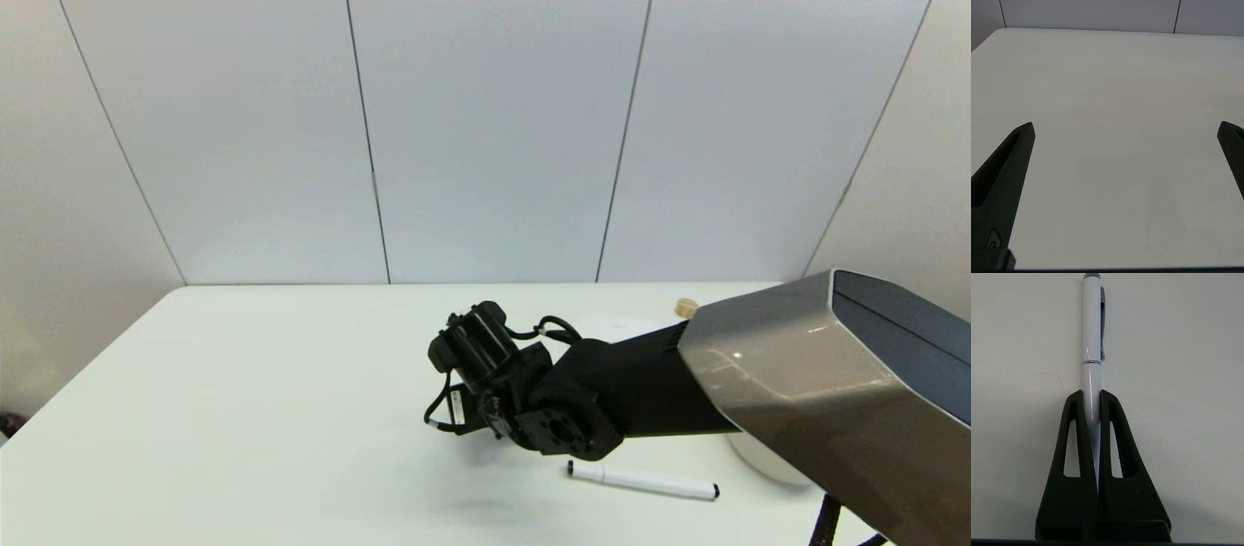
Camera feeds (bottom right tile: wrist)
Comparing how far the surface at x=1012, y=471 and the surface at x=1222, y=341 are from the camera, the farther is the surface at x=1222, y=341.
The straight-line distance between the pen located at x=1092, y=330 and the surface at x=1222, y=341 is 2.8 in.
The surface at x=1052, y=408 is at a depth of 4.8 in.
